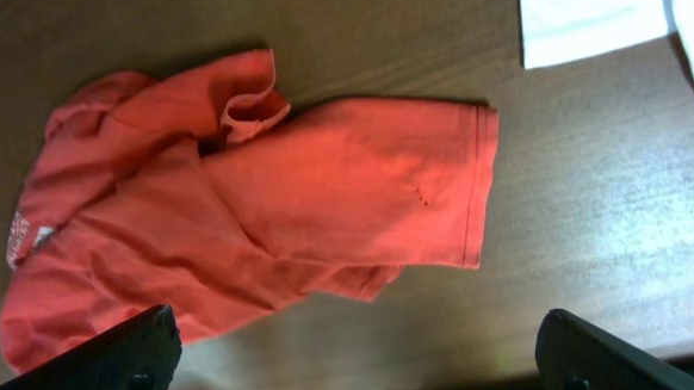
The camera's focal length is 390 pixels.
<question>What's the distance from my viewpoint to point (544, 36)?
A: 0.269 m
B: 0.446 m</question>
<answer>A</answer>
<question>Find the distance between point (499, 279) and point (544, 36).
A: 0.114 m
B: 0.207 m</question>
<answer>B</answer>
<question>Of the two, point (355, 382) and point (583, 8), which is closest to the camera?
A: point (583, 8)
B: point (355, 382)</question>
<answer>A</answer>
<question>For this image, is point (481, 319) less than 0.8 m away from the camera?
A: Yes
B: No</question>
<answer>A</answer>
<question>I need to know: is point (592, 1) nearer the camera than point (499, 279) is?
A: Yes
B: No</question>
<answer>A</answer>
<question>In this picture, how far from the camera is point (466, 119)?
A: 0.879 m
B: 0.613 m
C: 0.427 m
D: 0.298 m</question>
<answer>D</answer>
